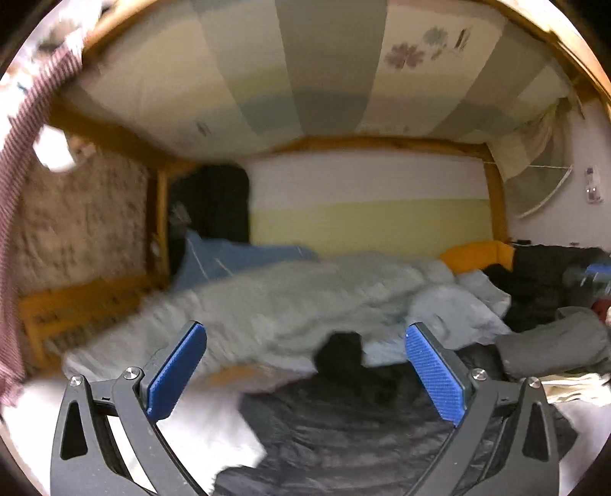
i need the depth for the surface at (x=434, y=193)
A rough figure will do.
113cm.
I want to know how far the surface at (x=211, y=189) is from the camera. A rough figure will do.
113cm.
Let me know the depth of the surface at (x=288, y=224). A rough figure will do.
119cm.
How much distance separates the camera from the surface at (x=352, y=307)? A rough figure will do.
77cm.
